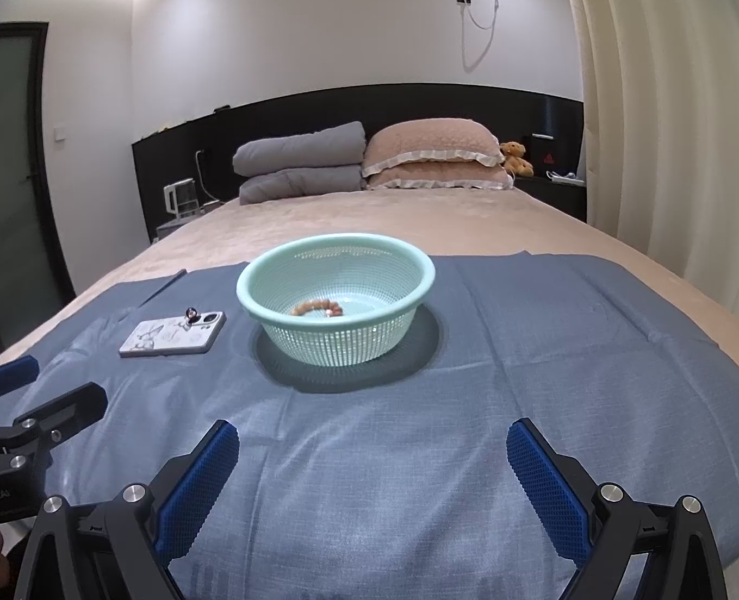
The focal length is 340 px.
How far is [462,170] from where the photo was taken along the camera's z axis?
4.675 ft

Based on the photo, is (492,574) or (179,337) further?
(179,337)

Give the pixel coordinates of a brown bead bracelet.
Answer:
(316, 304)

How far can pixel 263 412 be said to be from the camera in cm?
26.6

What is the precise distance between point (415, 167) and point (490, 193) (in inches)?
15.46

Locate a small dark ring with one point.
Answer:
(190, 312)

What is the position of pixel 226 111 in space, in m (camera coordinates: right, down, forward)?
(-0.881, -1.199, 1.714)

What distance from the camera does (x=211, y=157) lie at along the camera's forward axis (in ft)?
6.019

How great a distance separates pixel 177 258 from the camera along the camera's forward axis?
775 mm

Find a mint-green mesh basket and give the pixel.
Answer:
[260, 305]

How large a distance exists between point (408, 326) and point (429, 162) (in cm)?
131.4

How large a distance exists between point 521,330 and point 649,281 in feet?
1.246

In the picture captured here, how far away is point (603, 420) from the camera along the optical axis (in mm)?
215

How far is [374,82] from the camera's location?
1.636 metres

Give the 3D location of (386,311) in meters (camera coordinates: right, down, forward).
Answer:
(0.014, 0.009, 0.275)

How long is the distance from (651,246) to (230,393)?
153.3cm

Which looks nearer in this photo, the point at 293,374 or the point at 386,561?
the point at 386,561

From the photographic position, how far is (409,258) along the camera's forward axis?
386 mm

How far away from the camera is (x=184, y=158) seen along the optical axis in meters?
1.845

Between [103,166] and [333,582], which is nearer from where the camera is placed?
[333,582]

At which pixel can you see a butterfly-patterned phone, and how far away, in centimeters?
(174, 336), 38.5 centimeters

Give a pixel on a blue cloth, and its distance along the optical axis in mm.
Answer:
(531, 359), 302 mm
